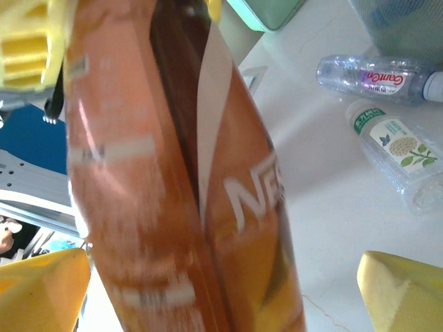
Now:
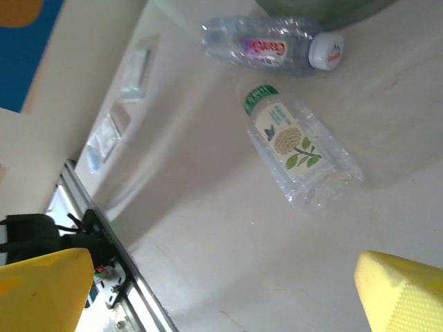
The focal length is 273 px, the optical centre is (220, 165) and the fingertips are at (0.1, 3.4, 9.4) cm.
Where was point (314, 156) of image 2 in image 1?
[430, 158]
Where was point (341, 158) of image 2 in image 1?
out of view
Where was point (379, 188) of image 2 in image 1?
out of view
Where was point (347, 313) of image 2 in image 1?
out of view
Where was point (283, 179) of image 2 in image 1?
[396, 174]
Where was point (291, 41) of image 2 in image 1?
[410, 75]
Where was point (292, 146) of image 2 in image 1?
[408, 150]
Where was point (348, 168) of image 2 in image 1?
out of view
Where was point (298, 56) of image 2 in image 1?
[413, 88]
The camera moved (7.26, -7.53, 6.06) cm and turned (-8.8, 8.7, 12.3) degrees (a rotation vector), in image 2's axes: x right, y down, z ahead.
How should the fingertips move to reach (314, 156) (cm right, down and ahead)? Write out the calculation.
Match in image 1: (430, 158)
Lens distortion: small
Corrected for the turn = (430, 158) rotated by (8.8, -8.7, -12.3) degrees = (365, 81)
Disparity in y = 81 − 156 = -75 px
Pixels from centre = 81 − 165 = -84 px
Depth = (focal length × move down − pixels from centre × move ahead) ÷ disparity = (273 × (-7.53) − (-84) × 6.06) ÷ (-75) = (-2055.69 − (-509.04)) ÷ (-75) = -1546.65 ÷ (-75) = 20.6 cm
Right of the camera = (x − centre x) × depth ÷ focal length = (314 − 220) × 20.6 ÷ 273 = 7.1 cm
Down from the camera = (y − centre y) × depth ÷ focal length = (156 − 165) × 20.6 ÷ 273 = -0.7 cm
Offset = (right, down, depth) − fingertips = (7.1, -0.7, 20.6) − (0.1, 3.4, 9.4) = (7.0, -4.1, 11.2) cm
If I closed now, would that point be between the fingertips? no
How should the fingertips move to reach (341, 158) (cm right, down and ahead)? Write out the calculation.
Match in image 1: out of view, so can't triangulate
Depth by eye ≈ 21.8 cm
Right of the camera = (x − centre x) × depth ÷ focal length = (341 − 220) × 21.8 ÷ 273 = 9.7 cm
Down from the camera = (y − centre y) × depth ÷ focal length = (158 − 165) × 21.8 ÷ 273 = -0.6 cm
Offset = (right, down, depth) − fingertips = (9.7, -0.6, 21.8) − (0.1, 3.4, 9.4) = (9.6, -4.0, 12.4) cm
If I closed now, would that point be between the fingertips? no
